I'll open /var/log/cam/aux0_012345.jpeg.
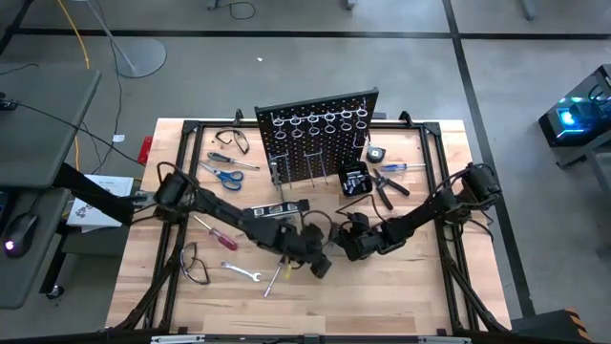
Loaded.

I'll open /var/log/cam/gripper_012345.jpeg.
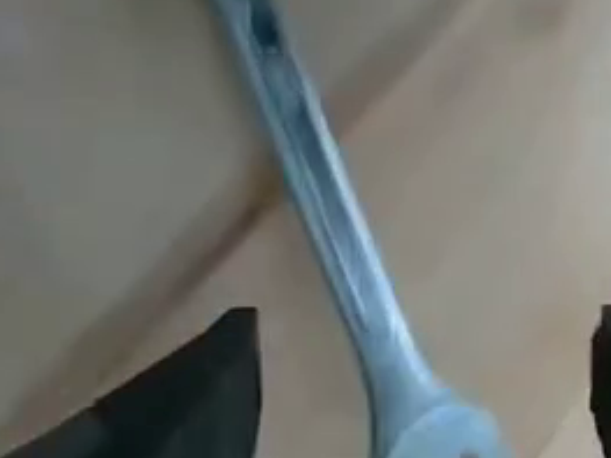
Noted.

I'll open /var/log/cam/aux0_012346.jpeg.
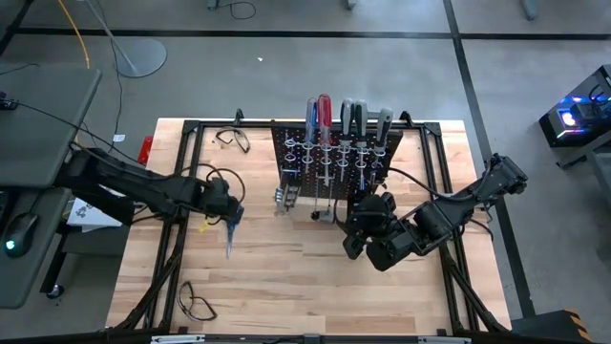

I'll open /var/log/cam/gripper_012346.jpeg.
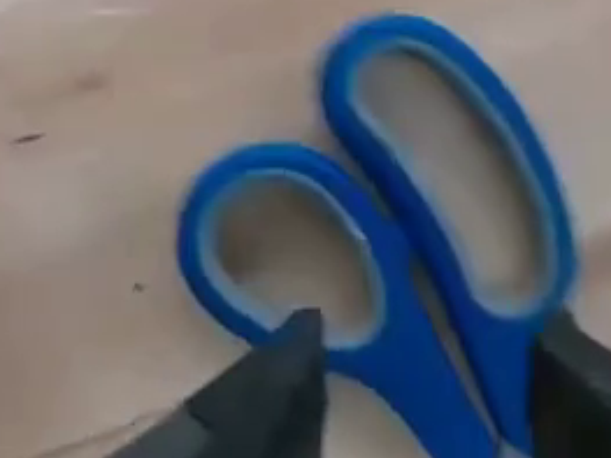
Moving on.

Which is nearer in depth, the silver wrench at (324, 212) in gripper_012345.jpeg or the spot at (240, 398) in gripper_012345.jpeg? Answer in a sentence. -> The spot at (240, 398) in gripper_012345.jpeg is the nearer one.
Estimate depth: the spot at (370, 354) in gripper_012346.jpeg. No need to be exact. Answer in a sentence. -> It's 161 mm away.
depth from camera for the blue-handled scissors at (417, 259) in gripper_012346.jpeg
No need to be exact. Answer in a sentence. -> It's about 163 mm away.
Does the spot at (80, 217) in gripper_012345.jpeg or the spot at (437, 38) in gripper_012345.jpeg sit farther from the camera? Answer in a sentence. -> The farther one is the spot at (437, 38) in gripper_012345.jpeg.
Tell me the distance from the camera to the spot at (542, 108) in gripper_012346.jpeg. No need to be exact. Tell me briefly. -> Around 161 mm.
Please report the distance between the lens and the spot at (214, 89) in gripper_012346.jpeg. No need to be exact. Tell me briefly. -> Somewhere near 161 mm.
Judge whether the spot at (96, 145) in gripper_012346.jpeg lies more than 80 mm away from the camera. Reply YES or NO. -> YES.
